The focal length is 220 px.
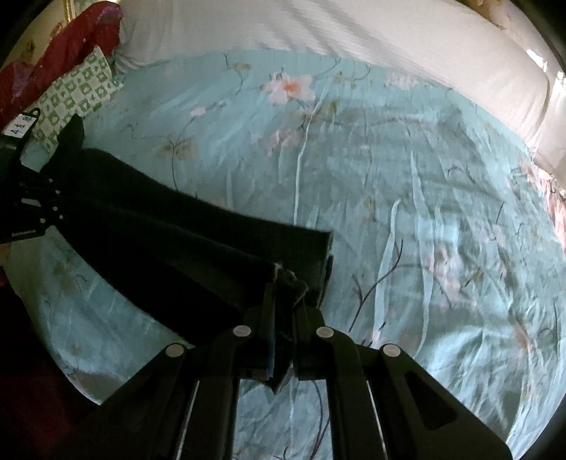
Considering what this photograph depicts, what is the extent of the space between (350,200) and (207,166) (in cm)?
17.5

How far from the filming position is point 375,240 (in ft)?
0.563

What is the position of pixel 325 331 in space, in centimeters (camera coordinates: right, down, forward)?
(1.8, 3.8, 7.7)

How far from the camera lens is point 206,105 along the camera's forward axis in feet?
1.069

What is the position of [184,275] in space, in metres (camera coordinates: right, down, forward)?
(-0.068, 0.029, 0.141)

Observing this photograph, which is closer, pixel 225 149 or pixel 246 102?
pixel 225 149

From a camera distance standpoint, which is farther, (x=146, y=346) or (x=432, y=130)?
(x=432, y=130)

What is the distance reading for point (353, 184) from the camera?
0.686 ft

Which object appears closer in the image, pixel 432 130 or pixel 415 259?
pixel 415 259

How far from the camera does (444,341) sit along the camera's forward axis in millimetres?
114

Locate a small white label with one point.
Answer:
(20, 126)

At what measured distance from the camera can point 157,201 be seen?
0.196 m

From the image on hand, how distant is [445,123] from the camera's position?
265mm

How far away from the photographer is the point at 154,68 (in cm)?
44.8

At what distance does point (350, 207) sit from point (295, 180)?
6.7cm

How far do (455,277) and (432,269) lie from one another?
0.029 metres

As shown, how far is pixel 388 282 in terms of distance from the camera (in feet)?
0.490

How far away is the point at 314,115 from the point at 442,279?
0.280 meters
